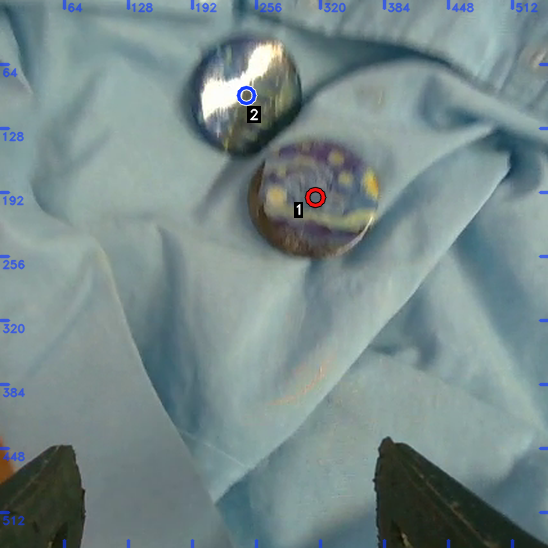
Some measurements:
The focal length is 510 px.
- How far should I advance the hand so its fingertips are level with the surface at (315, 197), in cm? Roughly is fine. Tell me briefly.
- Estimated 10 centimeters.
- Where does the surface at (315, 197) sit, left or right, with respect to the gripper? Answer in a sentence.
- That's right.
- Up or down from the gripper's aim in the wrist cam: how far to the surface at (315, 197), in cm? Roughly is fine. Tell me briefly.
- Should be 3 centimeters up.
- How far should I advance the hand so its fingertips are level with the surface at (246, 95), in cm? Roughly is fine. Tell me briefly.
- Roughly 13 centimeters.
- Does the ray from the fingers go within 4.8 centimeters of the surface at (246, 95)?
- nope
